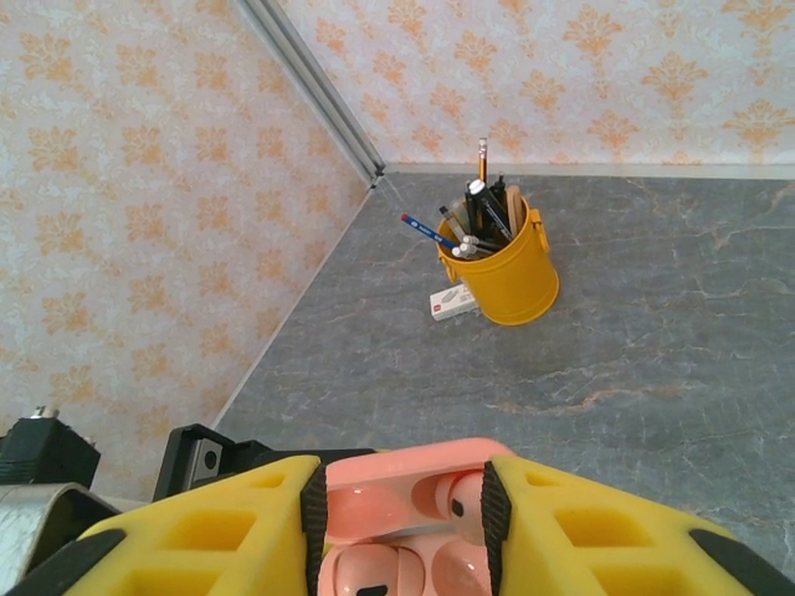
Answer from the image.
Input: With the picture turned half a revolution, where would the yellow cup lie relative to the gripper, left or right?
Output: left
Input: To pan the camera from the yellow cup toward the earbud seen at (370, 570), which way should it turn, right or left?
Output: left
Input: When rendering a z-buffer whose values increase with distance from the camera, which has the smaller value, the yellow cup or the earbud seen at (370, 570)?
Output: the earbud
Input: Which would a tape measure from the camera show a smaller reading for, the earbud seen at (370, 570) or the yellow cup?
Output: the earbud
